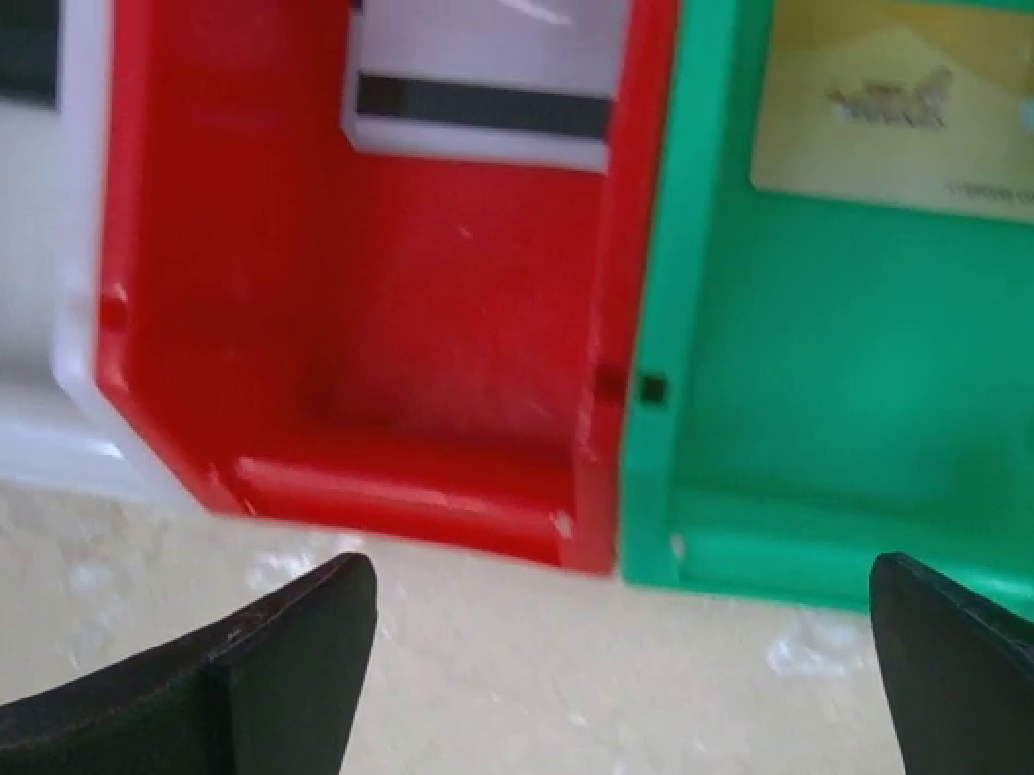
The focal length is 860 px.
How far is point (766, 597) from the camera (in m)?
0.225
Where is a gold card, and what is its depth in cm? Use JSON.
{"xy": [917, 112], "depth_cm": 23.5}
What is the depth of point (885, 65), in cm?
23.3
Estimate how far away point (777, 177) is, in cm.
24.1
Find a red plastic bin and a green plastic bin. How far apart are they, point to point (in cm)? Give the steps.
Red plastic bin: at (367, 305), depth ≈ 26.0 cm
Green plastic bin: at (934, 383), depth ≈ 24.8 cm
Gap in the image plane ≈ 17.1 cm
Depth gap = 26.0 - 24.8 = 1.2 cm
Straight-line distance = √(gap in the image plane² + depth gap²) = √(17.1² + 1.2²) = 17.1 cm
